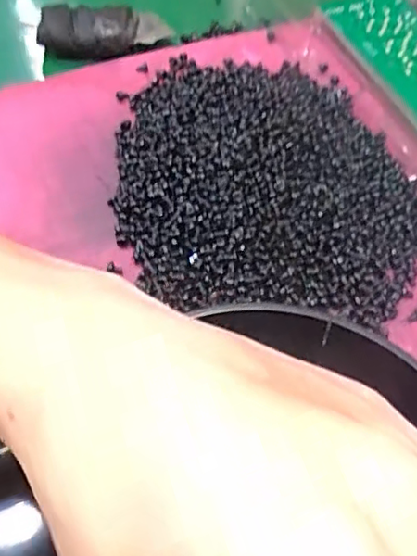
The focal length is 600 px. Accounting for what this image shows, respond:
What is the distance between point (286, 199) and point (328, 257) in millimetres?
30

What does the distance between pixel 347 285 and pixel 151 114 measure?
12.3 cm

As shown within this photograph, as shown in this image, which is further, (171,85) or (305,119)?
(171,85)

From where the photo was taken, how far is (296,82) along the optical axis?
11.90 inches

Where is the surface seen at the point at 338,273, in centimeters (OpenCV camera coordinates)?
(5.4, -0.2, 24.9)

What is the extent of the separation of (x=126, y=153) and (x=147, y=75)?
2.26 inches

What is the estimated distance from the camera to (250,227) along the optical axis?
0.243 metres

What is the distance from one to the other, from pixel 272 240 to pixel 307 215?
0.064 ft

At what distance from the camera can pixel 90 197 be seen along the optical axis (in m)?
0.269

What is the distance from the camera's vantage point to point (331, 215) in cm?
25.5

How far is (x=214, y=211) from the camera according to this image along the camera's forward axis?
0.810ft

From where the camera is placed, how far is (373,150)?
27.1 cm

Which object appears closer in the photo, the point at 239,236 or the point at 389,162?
the point at 239,236

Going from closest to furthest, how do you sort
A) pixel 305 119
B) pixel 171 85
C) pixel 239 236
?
pixel 239 236 → pixel 305 119 → pixel 171 85

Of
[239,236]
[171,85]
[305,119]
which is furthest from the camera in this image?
[171,85]

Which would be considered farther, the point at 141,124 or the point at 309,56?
the point at 309,56

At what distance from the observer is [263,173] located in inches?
9.85

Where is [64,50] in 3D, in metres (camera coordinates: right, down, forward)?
(-0.079, -0.124, 0.323)

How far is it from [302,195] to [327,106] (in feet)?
0.196

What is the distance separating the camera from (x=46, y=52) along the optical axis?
32.5 centimetres

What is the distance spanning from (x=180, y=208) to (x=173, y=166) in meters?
0.021

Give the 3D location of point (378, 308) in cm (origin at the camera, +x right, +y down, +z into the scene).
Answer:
(7.0, 1.2, 24.6)

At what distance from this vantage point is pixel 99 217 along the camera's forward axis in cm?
26.3
